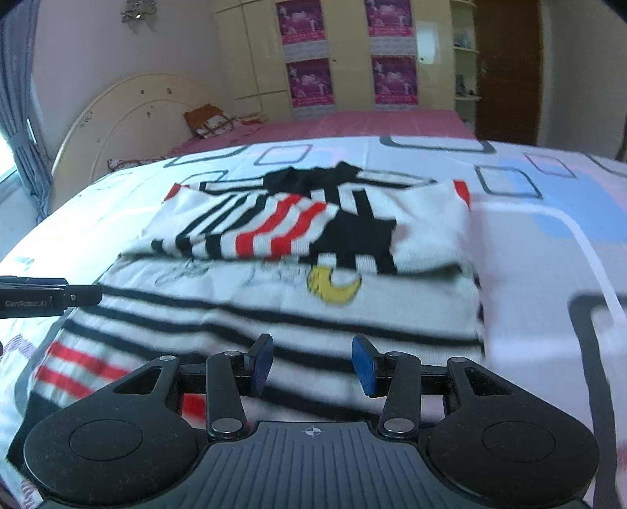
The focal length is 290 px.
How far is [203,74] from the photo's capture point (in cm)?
185.8

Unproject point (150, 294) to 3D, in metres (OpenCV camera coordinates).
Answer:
(-0.180, 0.025, 0.286)

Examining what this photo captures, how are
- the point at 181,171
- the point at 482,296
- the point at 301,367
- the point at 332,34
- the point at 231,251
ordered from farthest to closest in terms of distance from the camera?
1. the point at 332,34
2. the point at 181,171
3. the point at 231,251
4. the point at 482,296
5. the point at 301,367

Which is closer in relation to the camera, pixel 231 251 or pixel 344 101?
pixel 231 251

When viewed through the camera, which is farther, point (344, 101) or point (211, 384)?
point (344, 101)

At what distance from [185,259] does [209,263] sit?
39mm

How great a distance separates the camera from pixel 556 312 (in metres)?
0.198

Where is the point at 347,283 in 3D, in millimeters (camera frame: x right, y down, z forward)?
(29, 10, 260)

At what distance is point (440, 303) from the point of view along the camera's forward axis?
0.743 feet

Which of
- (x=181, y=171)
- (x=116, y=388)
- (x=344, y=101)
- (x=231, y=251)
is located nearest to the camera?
(x=116, y=388)

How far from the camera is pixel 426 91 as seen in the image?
6.663ft

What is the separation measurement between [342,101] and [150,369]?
2.649 meters

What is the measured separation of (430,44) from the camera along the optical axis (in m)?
1.729

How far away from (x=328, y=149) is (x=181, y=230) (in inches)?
13.44

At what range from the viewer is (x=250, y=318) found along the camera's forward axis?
245 mm

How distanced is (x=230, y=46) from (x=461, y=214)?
2.719 metres

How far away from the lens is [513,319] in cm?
20.5

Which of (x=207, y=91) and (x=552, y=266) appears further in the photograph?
(x=207, y=91)

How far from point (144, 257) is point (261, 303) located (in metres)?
0.201

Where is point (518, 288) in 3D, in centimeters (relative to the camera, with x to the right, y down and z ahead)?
(19.4, 1.6, 22.9)

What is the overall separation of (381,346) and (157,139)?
1859mm

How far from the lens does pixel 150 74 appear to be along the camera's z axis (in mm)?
1304

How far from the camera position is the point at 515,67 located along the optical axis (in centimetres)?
189.4
